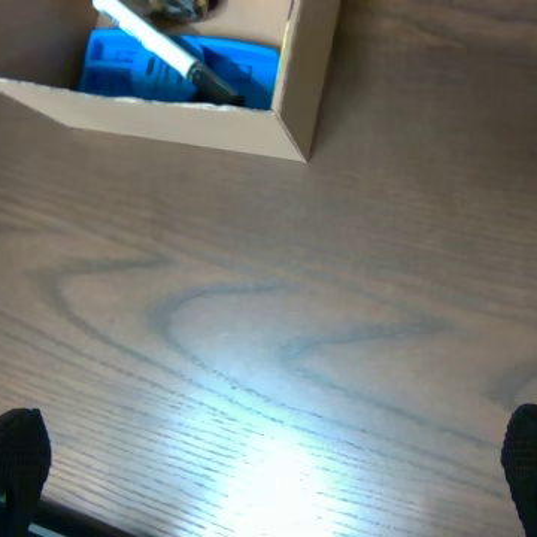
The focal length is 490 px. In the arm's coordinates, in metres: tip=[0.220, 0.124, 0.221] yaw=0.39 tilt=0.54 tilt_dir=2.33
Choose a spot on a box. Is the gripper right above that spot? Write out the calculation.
Box: at (32, 32)
Going straight down, the gripper lands at: (347, 343)
Offset right in the image ≈ -0.200 m
Offset up in the image ≈ 0.205 m
Image right, in the arm's axes = (cos(yaw), sin(yaw)) = (cos(0.39), sin(0.39)) = (0.925, 0.380)
Image up, in the arm's axes = (-sin(yaw), cos(yaw)) = (-0.380, 0.925)
Move = offset right * image right + offset up * image up = -0.200 * (0.925, 0.380) + 0.205 * (-0.380, 0.925) = (-0.263, 0.114) m
New position = tip + move = (0.220, 0.124) + (-0.263, 0.114) = (-0.043, 0.238) m
Distance to move = sqrt((-0.263)^2 + 0.114^2) = 0.287 m
Lined up (within 0.02 m)? 0.287 >= 0.02, so no
